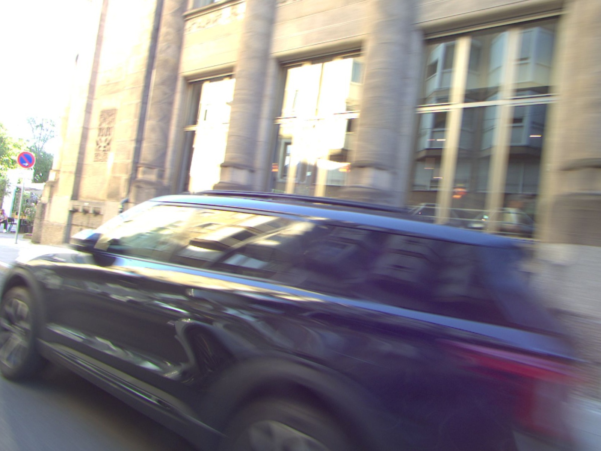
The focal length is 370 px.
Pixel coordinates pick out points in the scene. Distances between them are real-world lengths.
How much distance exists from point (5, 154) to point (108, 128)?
3418 centimetres

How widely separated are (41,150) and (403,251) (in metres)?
67.3

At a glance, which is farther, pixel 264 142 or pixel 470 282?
pixel 264 142

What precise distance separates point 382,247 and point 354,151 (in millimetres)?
5371

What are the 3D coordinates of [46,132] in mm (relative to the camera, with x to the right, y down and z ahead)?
(-36954, -12962, 55647)

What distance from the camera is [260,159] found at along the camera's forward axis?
28.2 feet

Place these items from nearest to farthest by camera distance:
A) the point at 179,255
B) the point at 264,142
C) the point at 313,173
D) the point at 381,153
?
the point at 179,255
the point at 381,153
the point at 264,142
the point at 313,173

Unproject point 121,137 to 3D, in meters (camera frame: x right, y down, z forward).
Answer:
(-5.05, -2.37, 10.73)

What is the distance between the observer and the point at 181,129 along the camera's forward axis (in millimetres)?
10654

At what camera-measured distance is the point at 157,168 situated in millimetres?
10296

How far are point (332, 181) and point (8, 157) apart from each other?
3998 cm

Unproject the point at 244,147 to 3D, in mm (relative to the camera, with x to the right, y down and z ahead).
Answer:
(-1244, -1683, 8423)

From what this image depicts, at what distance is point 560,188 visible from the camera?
5.23m

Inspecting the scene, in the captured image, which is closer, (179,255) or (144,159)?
(179,255)

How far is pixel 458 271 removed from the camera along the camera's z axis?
1.64 m

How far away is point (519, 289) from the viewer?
1585 mm

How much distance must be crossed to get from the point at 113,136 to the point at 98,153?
32.0 inches

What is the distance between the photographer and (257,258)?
6.83ft

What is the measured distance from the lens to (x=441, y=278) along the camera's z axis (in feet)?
5.35

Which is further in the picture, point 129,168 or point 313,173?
point 313,173

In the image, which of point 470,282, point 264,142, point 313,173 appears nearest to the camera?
point 470,282

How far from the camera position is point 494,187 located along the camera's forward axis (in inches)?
235

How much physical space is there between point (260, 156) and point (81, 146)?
7105 millimetres
